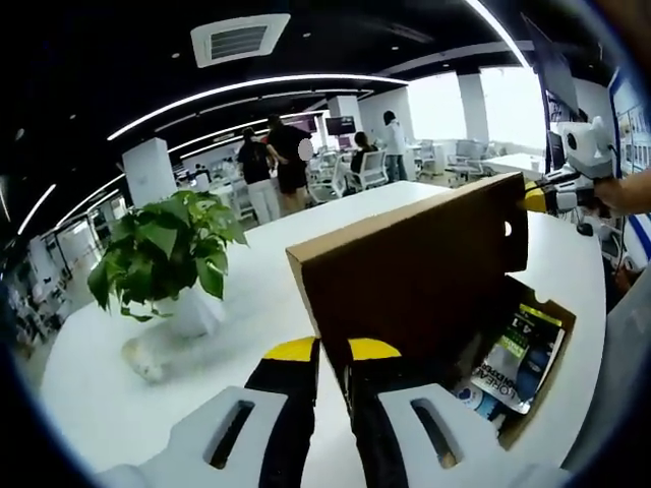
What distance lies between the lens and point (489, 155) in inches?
126.91

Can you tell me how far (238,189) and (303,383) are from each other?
10.022ft

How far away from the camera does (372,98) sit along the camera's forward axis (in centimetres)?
572.8

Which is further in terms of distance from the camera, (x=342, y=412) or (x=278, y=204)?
(x=278, y=204)

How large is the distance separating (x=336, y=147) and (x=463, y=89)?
11.417 feet

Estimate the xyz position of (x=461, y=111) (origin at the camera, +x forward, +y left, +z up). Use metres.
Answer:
(3.712, -3.046, 3.088)

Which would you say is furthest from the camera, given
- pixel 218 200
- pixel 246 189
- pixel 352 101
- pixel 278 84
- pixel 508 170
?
pixel 352 101

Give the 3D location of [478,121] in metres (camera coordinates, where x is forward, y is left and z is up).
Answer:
(3.469, -3.318, 2.734)

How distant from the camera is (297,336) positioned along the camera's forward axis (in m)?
0.359

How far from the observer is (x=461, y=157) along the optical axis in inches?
138.30

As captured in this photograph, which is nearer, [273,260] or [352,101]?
[273,260]

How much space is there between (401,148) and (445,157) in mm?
1509

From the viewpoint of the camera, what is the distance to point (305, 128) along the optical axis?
3.097 metres

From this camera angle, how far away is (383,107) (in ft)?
18.163

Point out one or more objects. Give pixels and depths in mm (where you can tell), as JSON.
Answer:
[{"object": "brown cardboard shoe box", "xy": [417, 269]}, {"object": "potted green plant", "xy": [163, 259], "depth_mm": 272}, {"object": "table", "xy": [254, 305], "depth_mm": 454}]

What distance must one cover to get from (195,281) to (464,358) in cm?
44.0

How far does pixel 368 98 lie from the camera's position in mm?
5861

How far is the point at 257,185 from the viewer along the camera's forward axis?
260.4 centimetres
